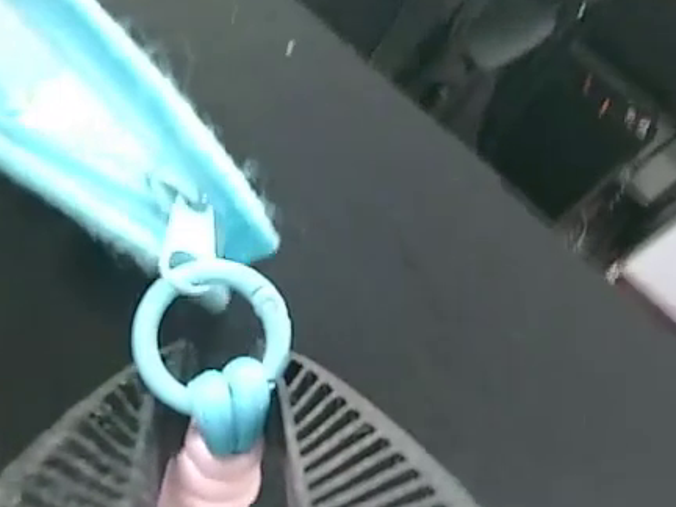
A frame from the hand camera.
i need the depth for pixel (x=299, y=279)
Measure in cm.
33.6 cm
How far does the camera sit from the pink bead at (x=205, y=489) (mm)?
127 mm
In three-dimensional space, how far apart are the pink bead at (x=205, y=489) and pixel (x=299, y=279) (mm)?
211 mm
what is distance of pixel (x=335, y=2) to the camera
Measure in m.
0.695 m
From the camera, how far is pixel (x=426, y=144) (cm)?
45.3 cm
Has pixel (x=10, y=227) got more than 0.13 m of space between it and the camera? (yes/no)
yes
